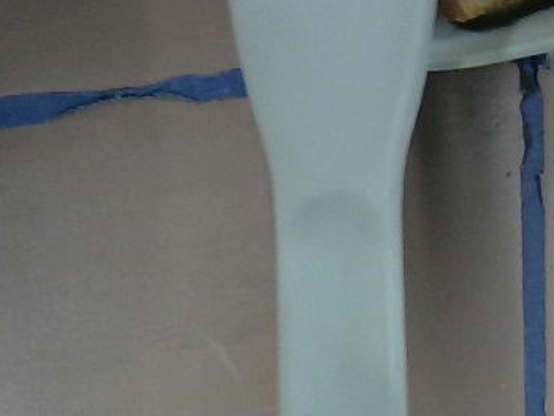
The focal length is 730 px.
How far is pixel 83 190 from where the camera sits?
250 millimetres

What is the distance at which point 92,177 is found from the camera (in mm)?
250

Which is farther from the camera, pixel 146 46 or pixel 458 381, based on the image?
pixel 458 381

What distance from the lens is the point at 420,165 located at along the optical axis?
0.272 m

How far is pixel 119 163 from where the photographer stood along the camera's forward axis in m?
0.250

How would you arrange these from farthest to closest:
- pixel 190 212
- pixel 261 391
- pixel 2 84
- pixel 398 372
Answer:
1. pixel 261 391
2. pixel 190 212
3. pixel 2 84
4. pixel 398 372

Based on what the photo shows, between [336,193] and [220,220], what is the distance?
132 millimetres

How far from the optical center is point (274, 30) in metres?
0.133

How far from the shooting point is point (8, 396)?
10.30 inches

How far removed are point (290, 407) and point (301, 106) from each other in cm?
5.5

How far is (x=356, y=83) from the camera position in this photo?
0.131 m

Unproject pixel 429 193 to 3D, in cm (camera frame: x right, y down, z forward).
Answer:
(5.8, -0.5, 27.5)

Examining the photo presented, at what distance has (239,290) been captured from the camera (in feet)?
0.885

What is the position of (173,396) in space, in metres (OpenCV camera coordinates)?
(-0.039, 0.070, 0.274)

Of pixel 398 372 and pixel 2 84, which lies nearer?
pixel 398 372

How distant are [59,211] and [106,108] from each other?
1.52 inches

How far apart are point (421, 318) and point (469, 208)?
47 mm

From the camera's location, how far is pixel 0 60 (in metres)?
0.235

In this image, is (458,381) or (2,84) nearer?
(2,84)

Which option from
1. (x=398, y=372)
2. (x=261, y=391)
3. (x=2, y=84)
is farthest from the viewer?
(x=261, y=391)

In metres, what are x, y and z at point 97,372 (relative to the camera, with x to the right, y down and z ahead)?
(-0.065, 0.060, 0.266)

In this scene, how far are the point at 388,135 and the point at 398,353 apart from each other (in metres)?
0.040

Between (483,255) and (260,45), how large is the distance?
180 millimetres
